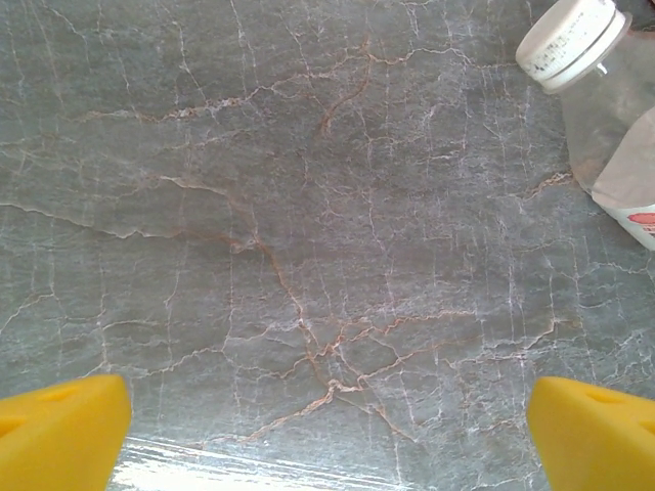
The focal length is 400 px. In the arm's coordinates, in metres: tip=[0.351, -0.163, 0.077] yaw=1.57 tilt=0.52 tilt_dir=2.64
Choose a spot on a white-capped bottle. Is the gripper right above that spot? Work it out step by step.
White-capped bottle: pixel (604, 102)
Spot straight below the gripper: (285, 336)
Offset right in the image ≈ 0.152 m
Offset up in the image ≈ 0.100 m
Image right, in the arm's axes = (cos(yaw), sin(yaw)) = (cos(1.57), sin(1.57)) = (0.001, 1.000)
Image up, in the arm's axes = (-sin(yaw), cos(yaw)) = (-1.000, 0.001)
Move = offset right × image right + offset up × image up = 0.152 × (0.001, 1.000) + 0.100 × (-1.000, 0.001) = (-0.100, 0.152) m
New position = tip + move = (0.351, -0.163) + (-0.100, 0.152) = (0.251, -0.011) m
Length of the move = √((-0.100)² + 0.152²) = 0.182 m
Lined up (within 0.02 m)? 0.182 ≥ 0.02, so no
